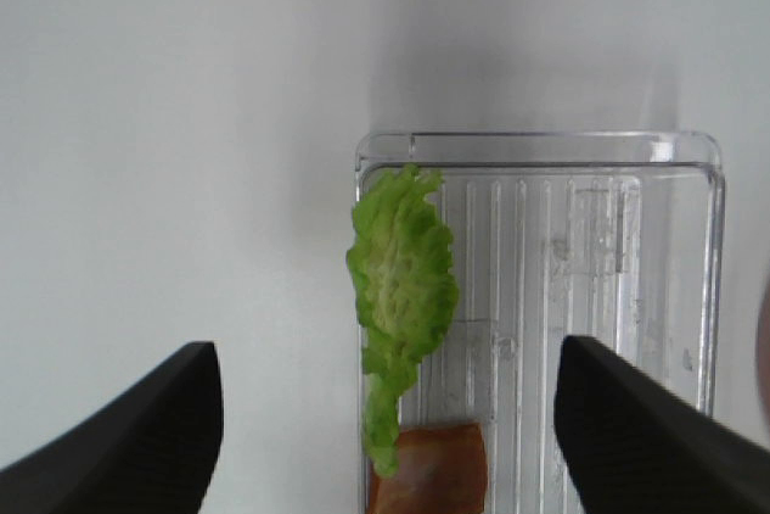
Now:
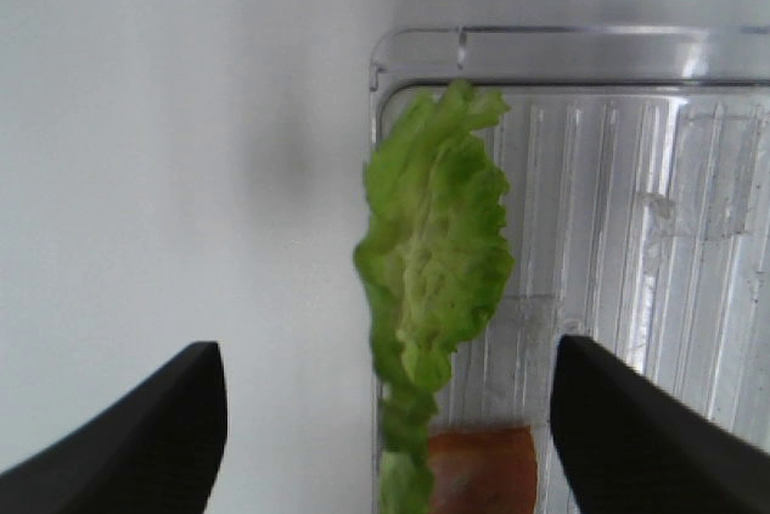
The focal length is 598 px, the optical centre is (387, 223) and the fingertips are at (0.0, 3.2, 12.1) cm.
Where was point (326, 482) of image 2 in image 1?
[321, 475]
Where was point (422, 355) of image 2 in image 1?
[395, 360]
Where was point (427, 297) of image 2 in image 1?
[397, 316]
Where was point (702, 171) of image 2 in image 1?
[587, 227]
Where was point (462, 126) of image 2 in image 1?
[413, 189]
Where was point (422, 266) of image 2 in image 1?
[393, 291]
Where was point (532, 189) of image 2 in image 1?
[470, 241]
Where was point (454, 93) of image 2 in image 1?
[406, 170]
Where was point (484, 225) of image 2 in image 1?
[437, 266]
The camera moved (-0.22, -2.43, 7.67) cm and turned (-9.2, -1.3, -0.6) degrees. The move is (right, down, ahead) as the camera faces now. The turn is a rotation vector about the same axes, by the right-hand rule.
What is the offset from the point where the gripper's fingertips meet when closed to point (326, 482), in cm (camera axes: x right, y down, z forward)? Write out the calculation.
Same point in image 1: (321, 475)
Lens distortion: small
Corrected for the turn = (321, 475) rotated by (9.2, 1.3, 0.6) degrees = (336, 367)
Parallax in y = 367 - 482 = -115 px
Pixels from centre = 367 - 223 = 144 px
Depth = (focal length · move down - pixels from centre · move ahead) / parallax = (598 · (-2.43) - 144 · 7.67) / (-115) = (-1453.14 - 1104.48) / (-115) = -2557.62 / (-115) = 22.2 cm
Right of the camera = (x - centre x) · depth / focal length = (326 - 387) · 22.2 / 598 = -2.3 cm
Down from the camera = (y - centre y) · depth / focal length = (482 - 223) · 22.2 / 598 = 9.6 cm
Offset = (right, down, depth) - fingertips = (-2.3, 9.6, 22.2) - (0.0, 3.2, 12.1) = (-2.3, 6.4, 10.1) cm
If I closed now, would that point be between the fingertips? no
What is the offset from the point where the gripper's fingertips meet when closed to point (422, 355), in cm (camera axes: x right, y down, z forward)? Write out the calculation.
Same point in image 1: (395, 360)
Lens distortion: small
Corrected for the turn = (395, 360) rotated by (9.2, 1.3, 0.6) degrees = (407, 262)
Parallax in y = 262 - 355 = -93 px
Pixels from centre = 262 - 223 = 39 px
Depth = (focal length · move down - pixels from centre · move ahead) / parallax = (598 · (-2.43) - 39 · 7.67) / (-93) = (-1453.14 - 299.13) / (-93) = -1752.27 / (-93) = 18.8 cm
Right of the camera = (x - centre x) · depth / focal length = (422 - 387) · 18.8 / 598 = 1.1 cm
Down from the camera = (y - centre y) · depth / focal length = (355 - 223) · 18.8 / 598 = 4.1 cm
Offset = (right, down, depth) - fingertips = (1.1, 4.1, 18.8) - (0.0, 3.2, 12.1) = (1.1, 0.9, 6.7) cm
If I closed now, would that point be between the fingertips? no
